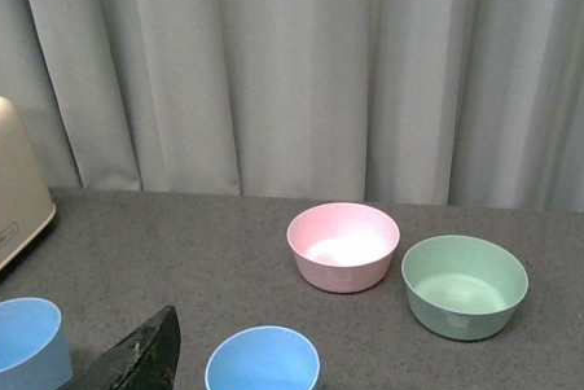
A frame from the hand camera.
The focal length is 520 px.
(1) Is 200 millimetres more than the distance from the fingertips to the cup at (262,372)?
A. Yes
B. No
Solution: B.
